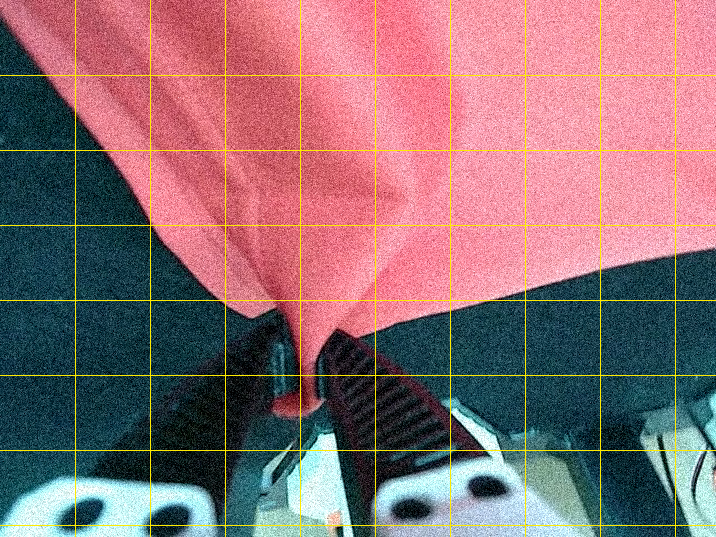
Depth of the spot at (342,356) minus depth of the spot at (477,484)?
Behind the spot at (477,484), at a greater camera distance, sits the spot at (342,356), by 3.7 centimeters.
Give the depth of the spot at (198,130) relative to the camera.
Looking through the camera, the spot at (198,130) is about 11.9 centimeters away.
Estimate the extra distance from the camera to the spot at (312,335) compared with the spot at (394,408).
Relative to the spot at (394,408), the spot at (312,335) is further back by 3.0 centimeters.
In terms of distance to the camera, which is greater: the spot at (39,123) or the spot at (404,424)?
As for the spot at (39,123) and the spot at (404,424), the farther away is the spot at (39,123).
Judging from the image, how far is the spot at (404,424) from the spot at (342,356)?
The spot at (404,424) and the spot at (342,356) sit about 2.7 centimeters from each other.
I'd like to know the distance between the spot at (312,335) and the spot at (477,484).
In the real scene, the spot at (312,335) and the spot at (477,484) are separated by 5.7 centimeters, point to point.
